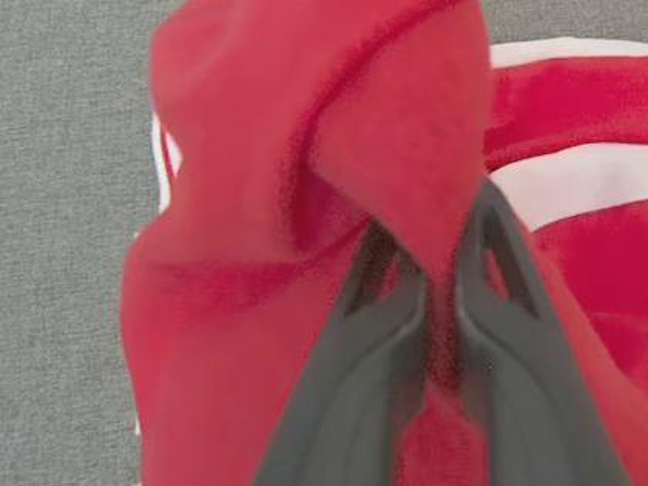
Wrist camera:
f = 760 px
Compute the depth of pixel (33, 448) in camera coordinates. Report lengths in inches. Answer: 10.7
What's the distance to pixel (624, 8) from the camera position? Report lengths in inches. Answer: 11.3
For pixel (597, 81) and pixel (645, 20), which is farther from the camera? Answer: pixel (645, 20)
